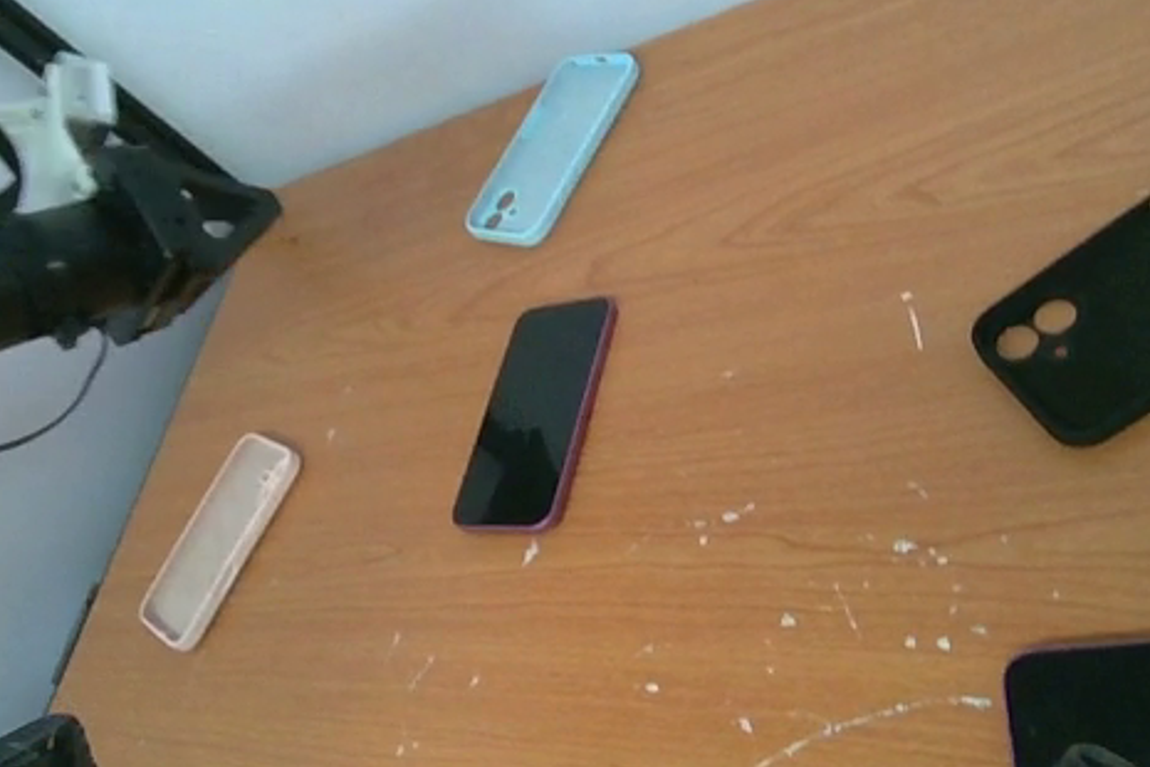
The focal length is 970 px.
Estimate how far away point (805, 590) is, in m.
0.407
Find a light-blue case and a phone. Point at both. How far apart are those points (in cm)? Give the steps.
Light-blue case: pixel (575, 110), depth: about 66.6 cm
Phone: pixel (542, 397), depth: about 54.9 cm
Offset in the image plane: about 20.4 cm
Depth offset = 66.6 - 54.9 = 11.7 cm
Straight-line distance = sqrt(offset in the image plane^2 + depth offset^2) = sqrt(20.4^2 + 11.7^2) = 23.5 cm
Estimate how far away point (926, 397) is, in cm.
41.7
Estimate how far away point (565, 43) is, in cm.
70.1
